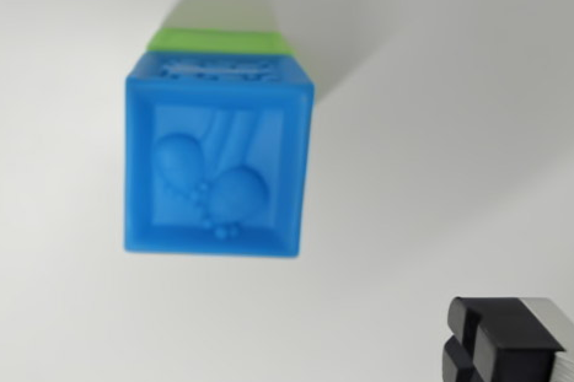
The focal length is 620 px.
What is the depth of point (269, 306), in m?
0.315
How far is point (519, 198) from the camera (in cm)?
29.5
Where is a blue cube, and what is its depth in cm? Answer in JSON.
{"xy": [218, 122], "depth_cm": 18.0}
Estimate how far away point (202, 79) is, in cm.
18.2
